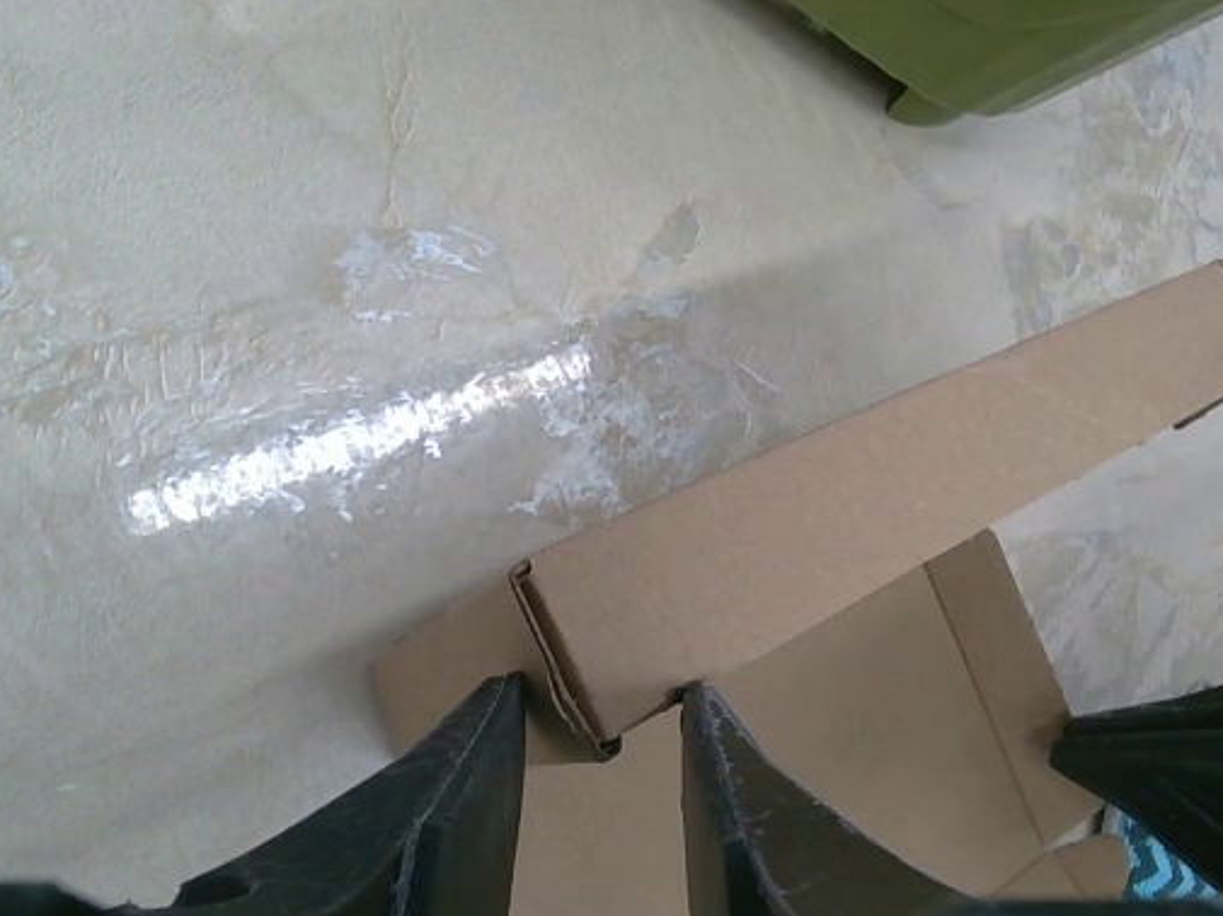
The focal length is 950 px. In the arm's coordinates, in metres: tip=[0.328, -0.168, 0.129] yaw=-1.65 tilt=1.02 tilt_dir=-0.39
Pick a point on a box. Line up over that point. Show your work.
Box: pixel (827, 582)
Spot straight below the gripper: (600, 699)
Offset right in the image ≈ 0.036 m
Offset up in the image ≈ 0.019 m
Image right, in the arm's axes = (cos(yaw), sin(yaw)) = (cos(-1.65), sin(-1.65)) = (-0.079, -0.997)
Image up, in the arm's axes = (-sin(yaw), cos(yaw)) = (0.997, -0.079)
Move = offset right · image right + offset up · image up = 0.036 · (-0.079, -0.997) + 0.019 · (0.997, -0.079) = (0.016, -0.037) m
Target = tip + move = (0.328, -0.168) + (0.016, -0.037) = (0.344, -0.205) m
Length of the move = √(0.016² + (-0.037)²) = 0.040 m
Lined up to begin with (within 0.02 m)? 0.040 ≥ 0.02, so no
